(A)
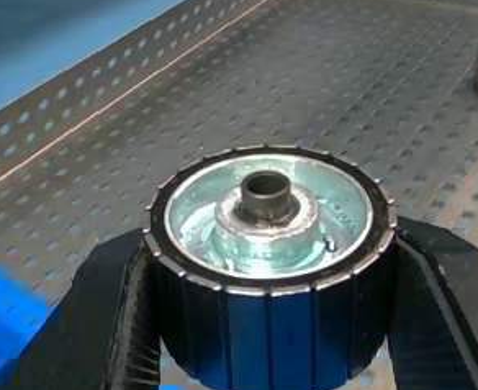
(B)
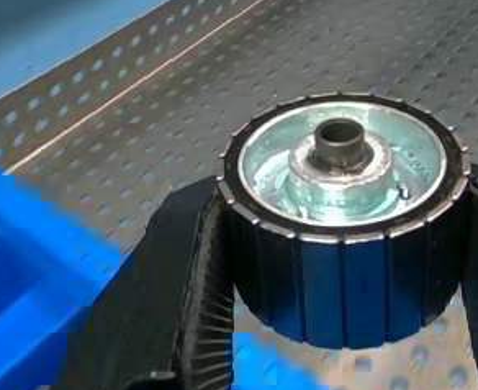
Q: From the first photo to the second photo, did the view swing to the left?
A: Yes.
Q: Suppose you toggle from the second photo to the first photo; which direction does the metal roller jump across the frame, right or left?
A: Left.
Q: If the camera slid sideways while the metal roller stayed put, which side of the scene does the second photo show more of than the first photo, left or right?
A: Left.
